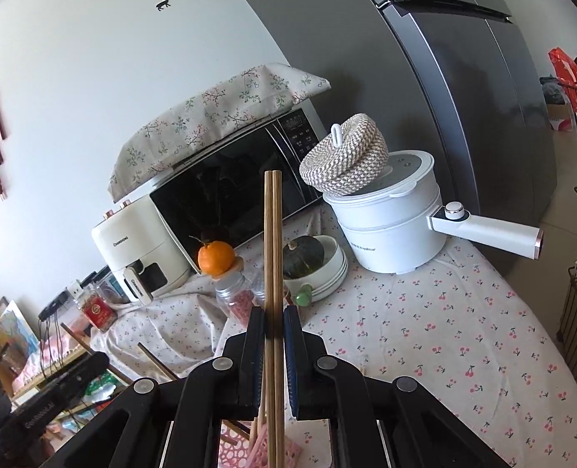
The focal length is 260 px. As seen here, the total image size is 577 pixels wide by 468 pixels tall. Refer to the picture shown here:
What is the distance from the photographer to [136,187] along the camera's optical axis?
19.83 inches

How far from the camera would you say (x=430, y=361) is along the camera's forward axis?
0.287 meters

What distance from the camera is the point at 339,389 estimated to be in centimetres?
6.4

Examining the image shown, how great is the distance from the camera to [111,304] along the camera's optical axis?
0.693m

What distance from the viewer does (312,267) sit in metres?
0.514

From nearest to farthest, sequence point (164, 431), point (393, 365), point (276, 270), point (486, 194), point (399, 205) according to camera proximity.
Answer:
1. point (164, 431)
2. point (276, 270)
3. point (393, 365)
4. point (399, 205)
5. point (486, 194)

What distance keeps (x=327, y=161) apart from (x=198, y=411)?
1.317 ft

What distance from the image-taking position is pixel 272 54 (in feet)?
2.730

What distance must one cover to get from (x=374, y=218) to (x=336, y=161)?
116mm

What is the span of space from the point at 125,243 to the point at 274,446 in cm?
68.5

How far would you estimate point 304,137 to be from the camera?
633 mm

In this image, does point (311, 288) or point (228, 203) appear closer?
point (311, 288)

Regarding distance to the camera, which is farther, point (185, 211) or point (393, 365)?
point (185, 211)

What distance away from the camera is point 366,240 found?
0.456m

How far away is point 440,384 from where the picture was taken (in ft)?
0.811

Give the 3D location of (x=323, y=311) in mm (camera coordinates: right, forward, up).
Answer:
(70, 487, -152)

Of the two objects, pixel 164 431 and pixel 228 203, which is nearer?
pixel 164 431

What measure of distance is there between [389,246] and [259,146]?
38.7cm

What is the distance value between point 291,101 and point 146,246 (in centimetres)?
54.9

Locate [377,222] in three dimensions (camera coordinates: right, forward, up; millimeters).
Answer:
(151, 419, 21)

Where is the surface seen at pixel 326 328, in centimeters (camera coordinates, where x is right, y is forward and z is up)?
(7.1, 44.5, -17.1)

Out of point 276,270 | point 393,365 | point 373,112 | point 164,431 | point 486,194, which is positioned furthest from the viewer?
point 373,112

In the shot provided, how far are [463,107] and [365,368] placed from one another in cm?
52.6
